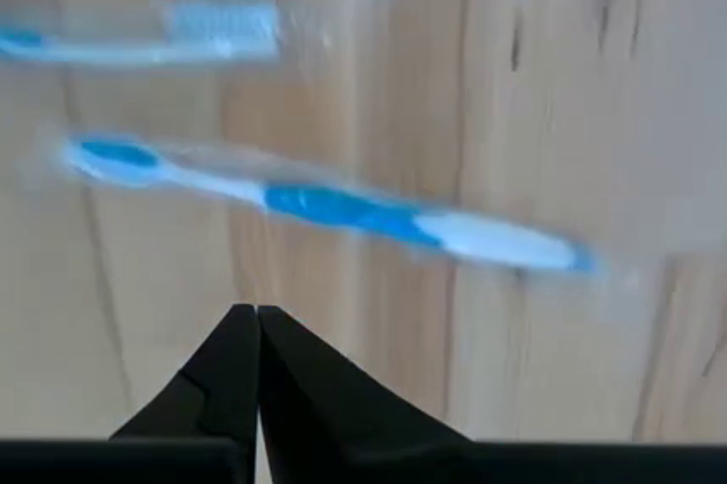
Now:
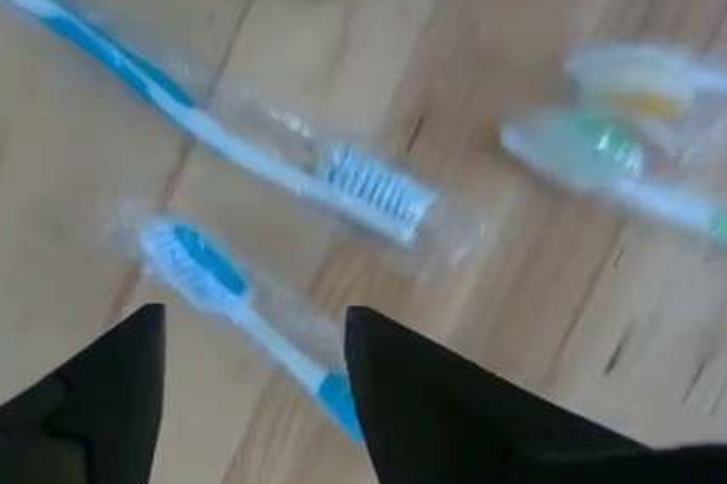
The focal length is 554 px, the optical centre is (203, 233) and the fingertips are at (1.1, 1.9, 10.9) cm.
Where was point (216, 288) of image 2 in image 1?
[141, 169]
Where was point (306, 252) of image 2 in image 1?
[203, 104]
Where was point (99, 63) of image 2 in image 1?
out of view
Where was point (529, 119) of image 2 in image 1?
out of view
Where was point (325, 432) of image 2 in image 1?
[293, 230]
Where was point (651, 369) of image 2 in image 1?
[556, 43]
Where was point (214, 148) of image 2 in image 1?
[81, 63]
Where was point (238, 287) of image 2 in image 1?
[155, 162]
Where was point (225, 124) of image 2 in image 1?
[78, 41]
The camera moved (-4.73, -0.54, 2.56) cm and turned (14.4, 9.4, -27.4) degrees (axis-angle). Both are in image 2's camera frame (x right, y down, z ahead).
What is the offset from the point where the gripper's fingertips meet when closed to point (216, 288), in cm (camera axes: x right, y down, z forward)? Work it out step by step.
Same point in image 1: (141, 169)
Lens distortion: small
Corrected for the turn = (141, 169) rotated by (-14.4, -9.4, 27.4) degrees = (54, 260)
Shift in x = 54 − 216 = -162 px
Pixels from centre = 54 − 203 = -149 px
Depth = (focal length × move right − pixels from centre × move ahead) ÷ shift = (554 × (-4.73) − (-149) × 2.56) ÷ (-162) = (-2620.42 − (-381.44)) ÷ (-162) = -2238.98 ÷ (-162) = 13.8 cm
Right of the camera = (x − centre x) × depth ÷ focal length = (216 − 203) × 13.8 ÷ 554 = 0.3 cm
Down from the camera = (y − centre y) × depth ÷ focal length = (288 − 233) × 13.8 ÷ 554 = 1.4 cm
Offset = (right, down, depth) − fingertips = (0.3, 1.4, 13.8) − (1.1, 1.9, 10.9) = (-0.8, -0.5, 2.9) cm
Between the fingers? no
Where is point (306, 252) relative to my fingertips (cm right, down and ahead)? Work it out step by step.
Same point in image 1: (203, 104)
Lens distortion: small
Corrected for the turn = (203, 104) rotated by (-14.4, -9.4, 27.4) degrees = (142, 233)
Shift in x = 142 − 306 = -164 px
Pixels from centre = 142 − 203 = -61 px
Depth = (focal length × move right − pixels from centre × move ahead) ÷ shift = (554 × (-4.73) − (-61) × 2.56) ÷ (-164) = (-2620.42 − (-156.16)) ÷ (-164) = -2464.26 ÷ (-164) = 15.0 cm
Right of the camera = (x − centre x) × depth ÷ focal length = (306 − 203) × 15.0 ÷ 554 = 2.8 cm
Down from the camera = (y − centre y) × depth ÷ focal length = (252 − 233) × 15.0 ÷ 554 = 0.5 cm
Offset = (right, down, depth) − fingertips = (2.8, 0.5, 15.0) − (1.1, 1.9, 10.9) = (1.7, -1.4, 4.1) cm
Between the fingers? no
